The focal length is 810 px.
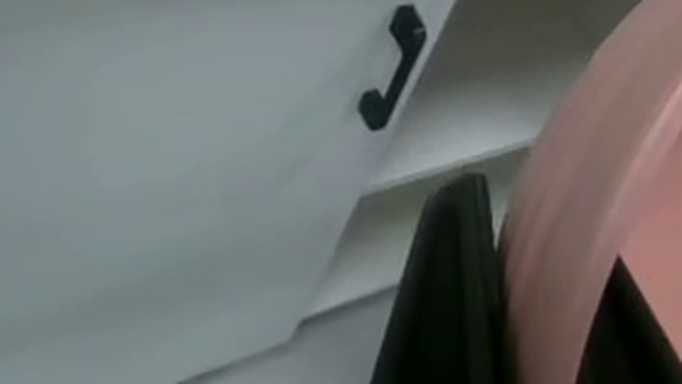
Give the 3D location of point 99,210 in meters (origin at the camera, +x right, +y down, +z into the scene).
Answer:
(-0.141, 0.012, 0.507)

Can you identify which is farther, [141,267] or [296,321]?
[296,321]

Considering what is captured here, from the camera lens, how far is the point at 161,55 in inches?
16.24

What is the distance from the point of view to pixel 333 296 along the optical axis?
98.7 cm

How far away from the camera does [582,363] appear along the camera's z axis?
0.081m

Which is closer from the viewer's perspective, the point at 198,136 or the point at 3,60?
the point at 3,60

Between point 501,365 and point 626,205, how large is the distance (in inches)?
0.93

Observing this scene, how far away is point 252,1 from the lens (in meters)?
0.411

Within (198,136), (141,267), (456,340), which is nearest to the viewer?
(456,340)

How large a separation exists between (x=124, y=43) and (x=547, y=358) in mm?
344

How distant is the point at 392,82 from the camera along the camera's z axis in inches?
20.08

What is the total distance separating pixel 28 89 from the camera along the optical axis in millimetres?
390

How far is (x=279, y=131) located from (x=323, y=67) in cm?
5.8

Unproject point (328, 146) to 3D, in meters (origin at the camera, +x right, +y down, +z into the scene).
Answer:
(-0.005, -0.032, 0.585)

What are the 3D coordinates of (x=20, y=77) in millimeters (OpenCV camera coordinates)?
(-138, -49, 382)

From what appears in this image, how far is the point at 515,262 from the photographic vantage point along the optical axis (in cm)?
9.7

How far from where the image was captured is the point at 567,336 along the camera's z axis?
0.081 meters

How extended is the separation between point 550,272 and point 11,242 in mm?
452

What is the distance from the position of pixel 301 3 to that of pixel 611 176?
0.364 meters

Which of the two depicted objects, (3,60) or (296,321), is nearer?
(3,60)

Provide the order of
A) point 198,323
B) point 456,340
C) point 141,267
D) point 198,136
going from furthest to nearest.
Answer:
point 198,323 → point 141,267 → point 198,136 → point 456,340

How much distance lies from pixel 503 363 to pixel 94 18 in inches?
12.63

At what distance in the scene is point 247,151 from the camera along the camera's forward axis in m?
0.533
